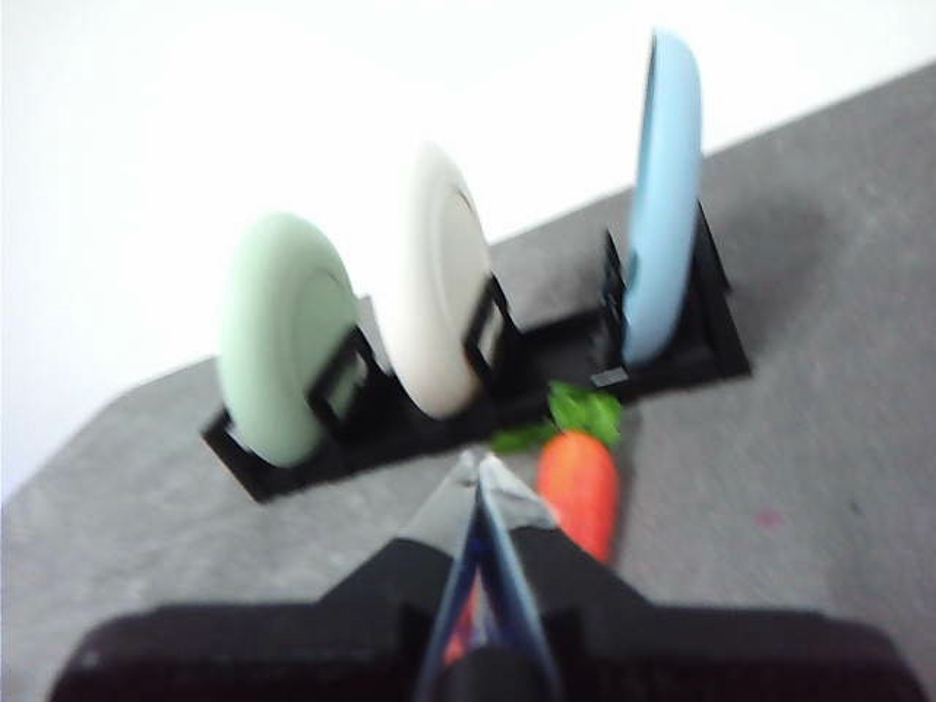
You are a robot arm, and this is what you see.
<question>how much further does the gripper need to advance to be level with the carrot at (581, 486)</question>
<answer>17.5 cm.</answer>
